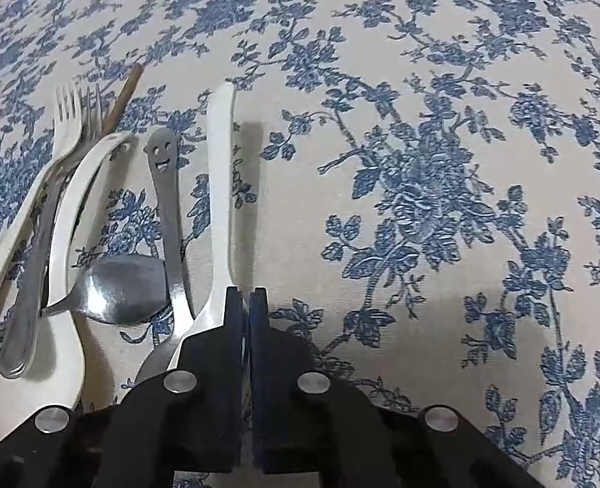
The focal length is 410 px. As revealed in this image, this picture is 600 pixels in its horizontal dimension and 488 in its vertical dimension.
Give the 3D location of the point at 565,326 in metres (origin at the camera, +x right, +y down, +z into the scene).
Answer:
(0.106, 0.035, 0.135)

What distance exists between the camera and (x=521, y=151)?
0.588 ft

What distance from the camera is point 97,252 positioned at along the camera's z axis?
0.558 feet

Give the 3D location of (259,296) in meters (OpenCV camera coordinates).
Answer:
(-0.012, 0.016, 0.122)

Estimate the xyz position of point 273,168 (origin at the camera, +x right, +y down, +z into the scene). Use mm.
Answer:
(-12, -35, 186)

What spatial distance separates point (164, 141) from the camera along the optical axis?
202 mm

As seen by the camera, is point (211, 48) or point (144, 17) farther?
point (144, 17)

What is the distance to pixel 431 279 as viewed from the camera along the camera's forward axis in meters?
0.15

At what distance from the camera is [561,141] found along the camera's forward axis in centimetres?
18.0

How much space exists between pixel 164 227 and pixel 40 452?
0.421 feet

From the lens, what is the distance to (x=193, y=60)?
0.24 metres

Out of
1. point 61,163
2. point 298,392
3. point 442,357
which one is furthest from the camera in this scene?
point 61,163

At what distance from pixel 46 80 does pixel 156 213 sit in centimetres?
18.7

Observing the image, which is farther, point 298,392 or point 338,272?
point 338,272

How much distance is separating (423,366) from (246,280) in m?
0.07

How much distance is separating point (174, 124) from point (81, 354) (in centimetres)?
13.1

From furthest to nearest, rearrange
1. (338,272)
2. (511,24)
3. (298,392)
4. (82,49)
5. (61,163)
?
(82,49)
(511,24)
(61,163)
(338,272)
(298,392)

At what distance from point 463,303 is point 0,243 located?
0.23 metres

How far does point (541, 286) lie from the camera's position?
0.14m

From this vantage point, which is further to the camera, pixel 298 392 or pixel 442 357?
pixel 442 357

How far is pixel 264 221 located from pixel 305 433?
4.36 inches

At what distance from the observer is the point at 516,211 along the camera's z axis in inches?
6.41

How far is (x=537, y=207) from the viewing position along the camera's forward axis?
0.534 feet
